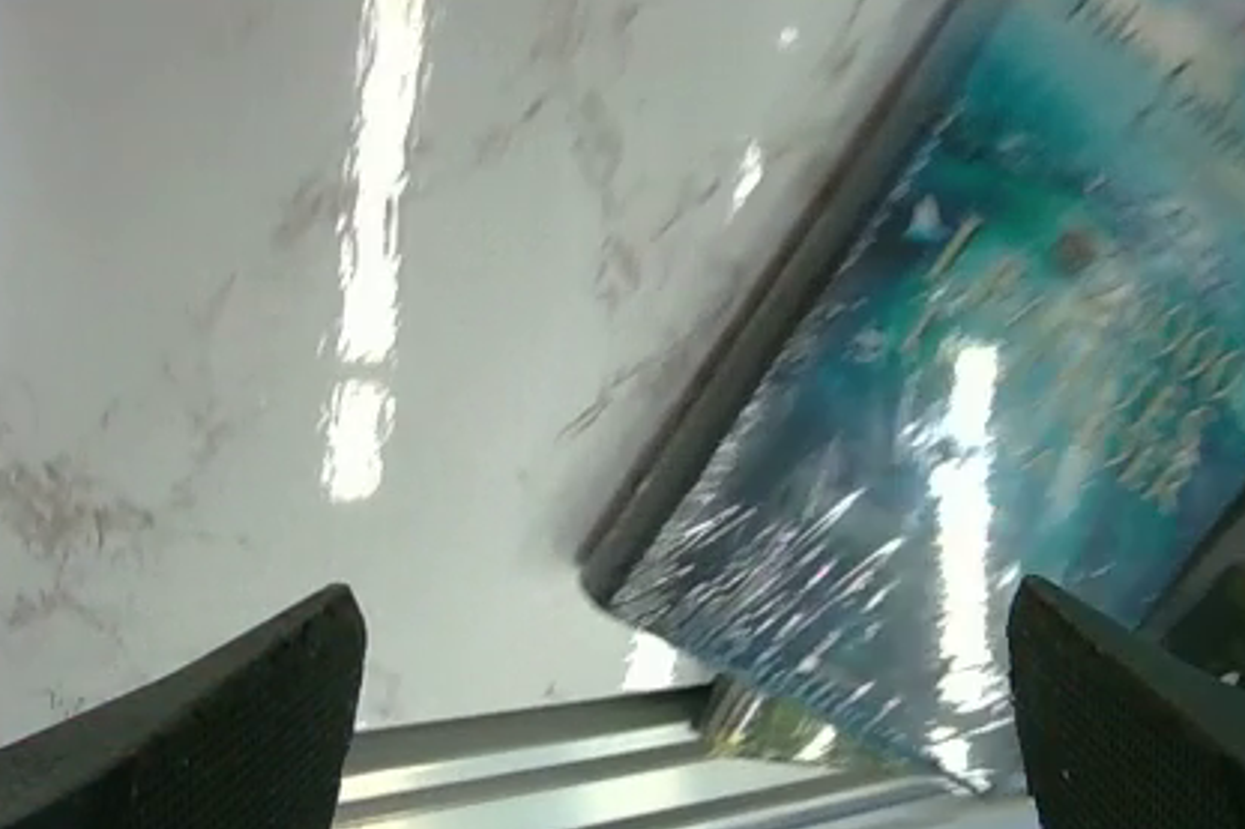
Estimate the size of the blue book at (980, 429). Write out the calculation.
Actual size ≈ 21.4 cm
Endpoints: (799, 700), (1241, 42)
Size in pixels = √((1241 − 799)² + (700 − 42)²) = 793 px
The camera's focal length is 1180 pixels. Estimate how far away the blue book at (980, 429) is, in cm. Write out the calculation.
Distance from the camera = focal length × actual size ÷ size in pixels = 1180 × 21.4 ÷ 793 = 31.8 cm
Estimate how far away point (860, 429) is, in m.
0.313
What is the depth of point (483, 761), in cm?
35.3
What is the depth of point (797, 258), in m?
0.316
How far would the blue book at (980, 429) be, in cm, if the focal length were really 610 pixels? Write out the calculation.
Distance from the camera = focal length × actual size ÷ size in pixels = 610 × 21.4 ÷ 793 = 16.5 cm
